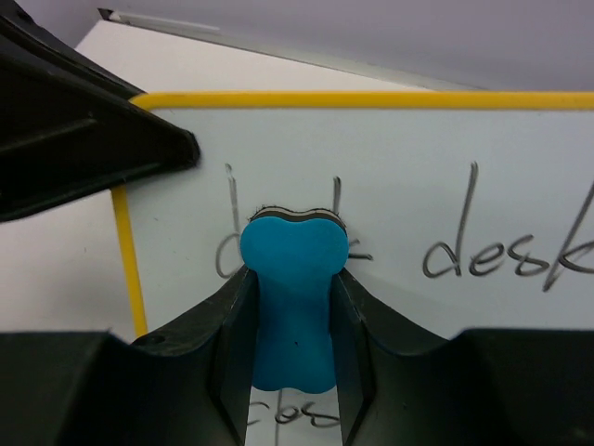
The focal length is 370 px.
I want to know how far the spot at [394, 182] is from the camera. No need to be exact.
About 14 cm.
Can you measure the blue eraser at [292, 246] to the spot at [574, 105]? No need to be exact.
About 11 cm.
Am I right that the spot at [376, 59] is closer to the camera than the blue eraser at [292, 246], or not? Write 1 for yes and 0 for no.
0
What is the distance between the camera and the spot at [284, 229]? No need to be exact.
About 13 cm.
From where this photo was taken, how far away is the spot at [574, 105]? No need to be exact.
About 13 cm.
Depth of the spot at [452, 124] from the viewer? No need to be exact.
About 13 cm.
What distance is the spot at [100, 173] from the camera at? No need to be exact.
About 13 cm.
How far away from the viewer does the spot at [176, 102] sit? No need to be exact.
About 13 cm.
